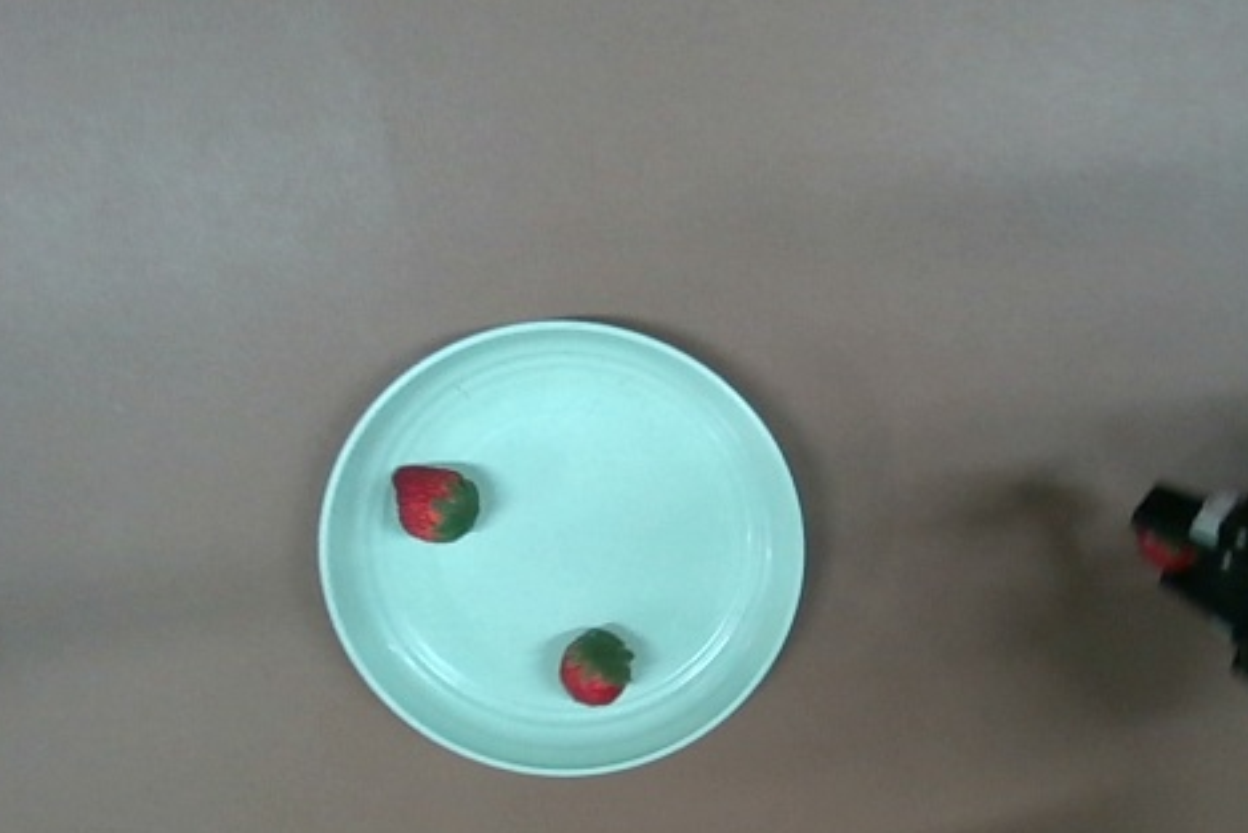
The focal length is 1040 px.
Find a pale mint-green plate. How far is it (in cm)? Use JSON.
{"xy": [637, 491], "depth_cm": 44.7}
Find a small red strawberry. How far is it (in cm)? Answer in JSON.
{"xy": [437, 493], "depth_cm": 40.8}
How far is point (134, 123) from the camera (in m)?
0.381
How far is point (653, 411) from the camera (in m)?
0.435
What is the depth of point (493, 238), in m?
0.409
